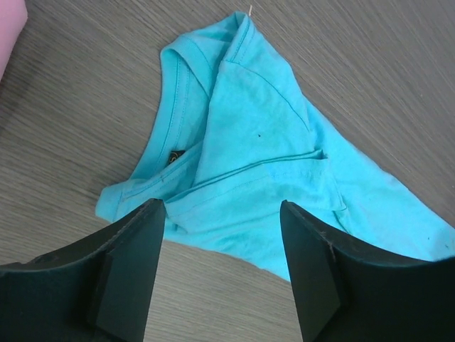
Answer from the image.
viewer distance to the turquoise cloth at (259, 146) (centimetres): 25.2
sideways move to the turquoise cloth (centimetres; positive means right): 3.3
